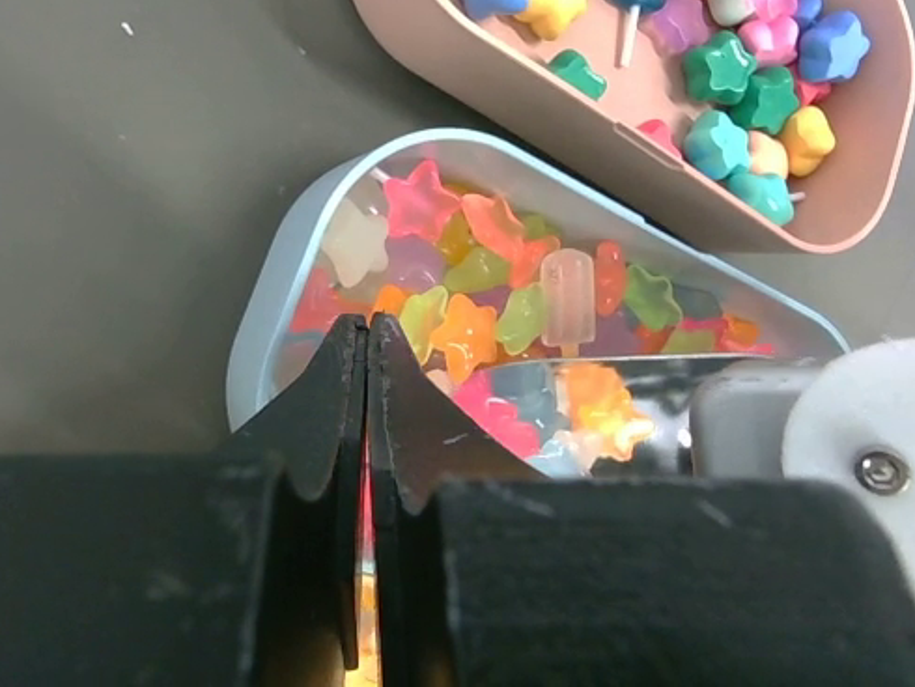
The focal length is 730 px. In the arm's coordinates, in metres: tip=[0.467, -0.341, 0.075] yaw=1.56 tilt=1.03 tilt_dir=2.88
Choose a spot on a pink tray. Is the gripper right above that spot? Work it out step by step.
Pink tray: pixel (488, 66)
Going straight down, the gripper lands at: (298, 330)
Error right in the picture ≈ 0.037 m
Error up in the picture ≈ 0.065 m
Picture right, in the arm's axes = (cos(yaw), sin(yaw)) = (cos(1.56), sin(1.56)) = (0.011, 1.000)
Picture up, in the arm's axes = (-sin(yaw), cos(yaw)) = (-1.000, 0.011)
Move = error right * picture right + error up * picture up = 0.037 * (0.011, 1.000) + 0.065 * (-1.000, 0.011) = (-0.065, 0.038) m
Goal = tip + move = (0.467, -0.341) + (-0.065, 0.038) = (0.402, -0.303) m
Length of the move = sqrt((-0.065)^2 + 0.038^2) = 0.075 m
Lined up (within 0.02 m)? 0.075 >= 0.02, so no
